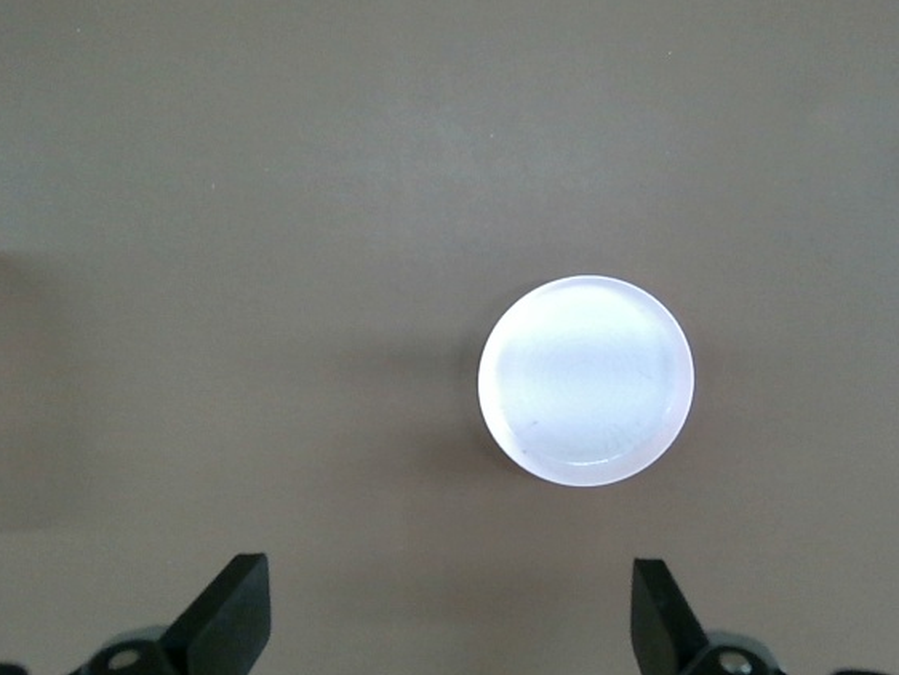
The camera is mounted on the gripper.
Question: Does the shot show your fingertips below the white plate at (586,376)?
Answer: Yes.

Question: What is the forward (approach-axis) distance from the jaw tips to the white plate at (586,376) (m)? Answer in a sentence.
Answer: The forward distance from the fingertips along the tool axis to the white plate at (586,376) is 0.384 m.

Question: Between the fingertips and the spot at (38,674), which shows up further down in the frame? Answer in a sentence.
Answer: The spot at (38,674) is further down in the frame.

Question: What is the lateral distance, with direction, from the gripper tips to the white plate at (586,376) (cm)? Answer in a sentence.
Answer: Seen from the wrist camera, the white plate at (586,376) is offset from the fingertips by 9.3 cm to the right.

